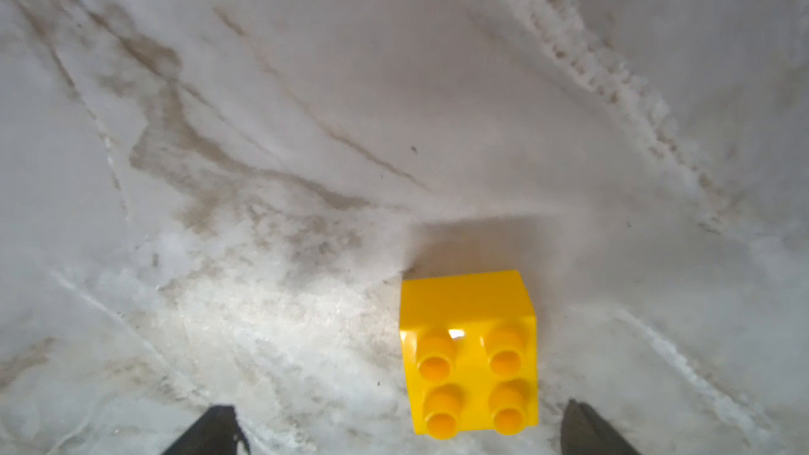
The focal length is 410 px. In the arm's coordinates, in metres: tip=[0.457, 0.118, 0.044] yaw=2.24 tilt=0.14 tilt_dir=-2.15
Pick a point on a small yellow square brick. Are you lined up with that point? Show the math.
Small yellow square brick: pixel (468, 354)
Going straight down, the gripper lands at: (406, 400)
Offset right in the picture ≈ 0.015 m
Offset up in the picture ≈ 0.014 m
Picture right, in the arm's axes = (cos(yaw), sin(yaw)) = (cos(2.24), sin(2.24)) = (-0.620, 0.784)
Picture up, in the arm's axes = (-sin(yaw), cos(yaw)) = (-0.784, -0.620)
Move = offset right × picture right + offset up × picture up = 0.015 × (-0.620, 0.784) + 0.014 × (-0.784, -0.620) = (-0.020, 0.003) m
Target = tip + move = (0.457, 0.118) + (-0.020, 0.003) = (0.437, 0.121) m
Length of the move = √((-0.020)² + 0.003²) = 0.02022 m
Lined up (within 0.02 m)? 0.02022 ≥ 0.02, so no
